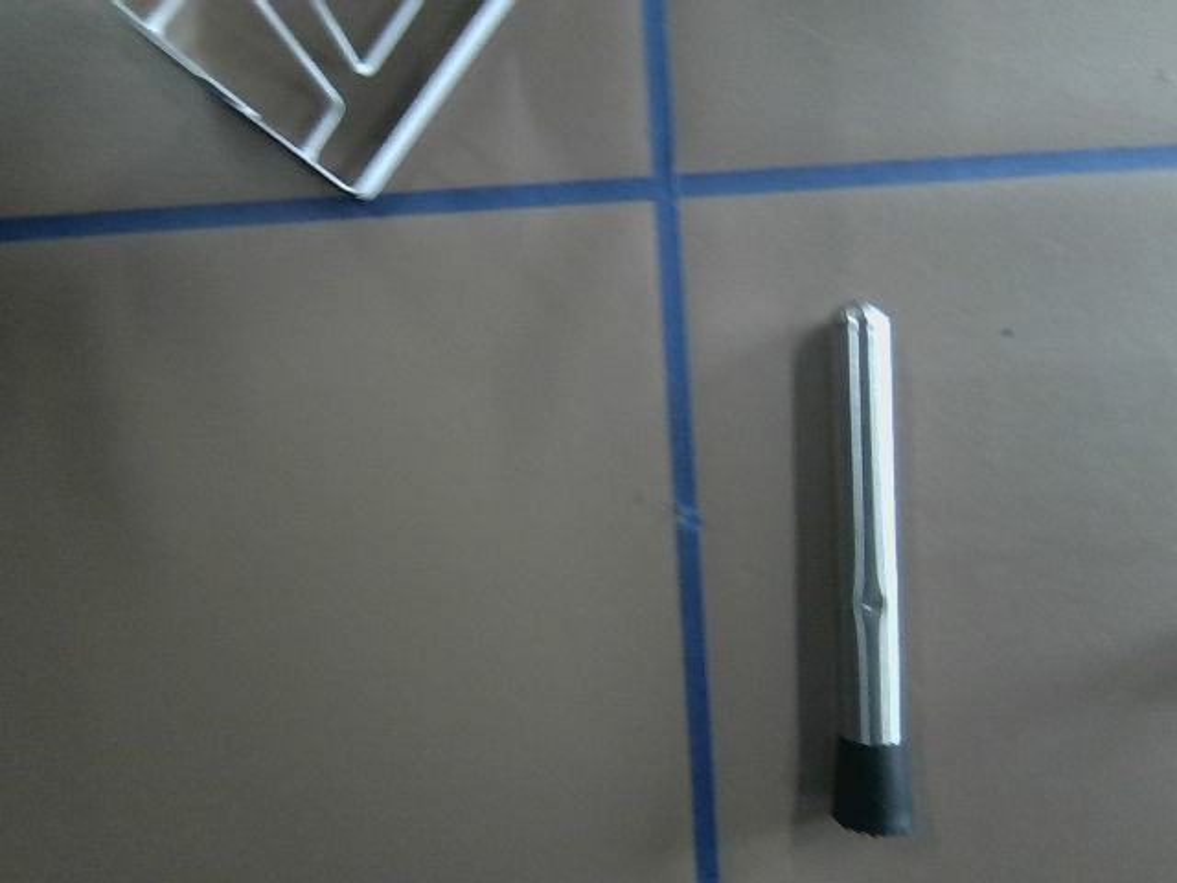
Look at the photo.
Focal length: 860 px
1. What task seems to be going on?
Unclear, perhaps picking up an object
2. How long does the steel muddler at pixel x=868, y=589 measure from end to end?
approximately 21.5 cm
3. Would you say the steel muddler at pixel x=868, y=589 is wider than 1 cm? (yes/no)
yes
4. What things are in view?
Metal rod with black end, wire rack, blue tape
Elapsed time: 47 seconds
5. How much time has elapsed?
47 seconds have elapsed.
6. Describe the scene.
A shiny metal rod with a black end lies on a brownish surface marked with crossing strips of blue tape. Part of a pale wire rack shows at the top left. The rest of the surface is mostly bare.
